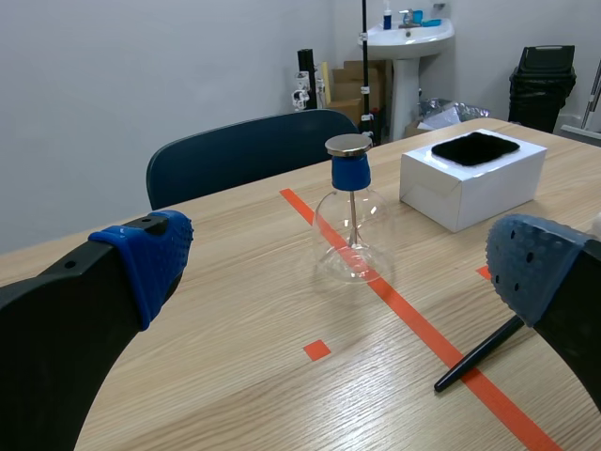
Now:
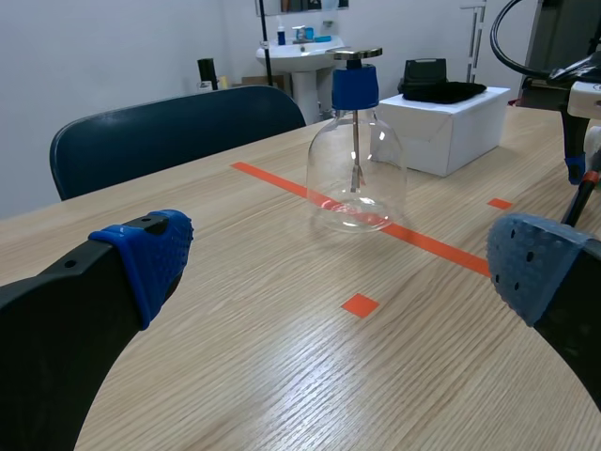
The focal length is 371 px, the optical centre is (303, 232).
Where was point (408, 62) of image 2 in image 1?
[526, 49]
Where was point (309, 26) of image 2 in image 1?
[418, 9]
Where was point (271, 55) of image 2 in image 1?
[372, 45]
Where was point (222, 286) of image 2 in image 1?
[231, 311]
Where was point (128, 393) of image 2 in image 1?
[151, 379]
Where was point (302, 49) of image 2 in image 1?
[408, 34]
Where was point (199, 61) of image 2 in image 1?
[299, 52]
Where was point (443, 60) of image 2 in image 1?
[571, 47]
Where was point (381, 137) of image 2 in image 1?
[372, 211]
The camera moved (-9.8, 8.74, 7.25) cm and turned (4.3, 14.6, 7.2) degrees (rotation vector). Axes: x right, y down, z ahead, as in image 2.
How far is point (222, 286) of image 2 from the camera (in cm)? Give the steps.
In image 1: (231, 311)
Lens distortion: small
Corrected for the turn = (231, 311) rotated by (-4.3, -14.6, -7.2) degrees = (137, 365)
Parallax in x = 137 − 222 = -85 px
Pixels from centre = 137 − 303 = -166 px
Depth = (focal length × move right − pixels from centre × move ahead) ÷ parallax = (371 × (-9.8) − (-166) × 7.25) ÷ (-85) = (-3635.8 − (-1203.5)) ÷ (-85) = -2432.3 ÷ (-85) = 28.6 cm
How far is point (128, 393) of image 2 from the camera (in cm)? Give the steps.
In image 1: (151, 379)
Lens distortion: small
Corrected for the turn = (151, 379) rotated by (-4.3, -14.6, -7.2) degrees = (43, 466)
Parallax in x = 43 − 128 = -85 px
Pixels from centre = 43 − 303 = -260 px
Depth = (focal length × move right − pixels from centre × move ahead) ÷ parallax = (371 × (-9.8) − (-260) × 7.25) ÷ (-85) = (-3635.8 − (-1885)) ÷ (-85) = -1750.8 ÷ (-85) = 20.6 cm
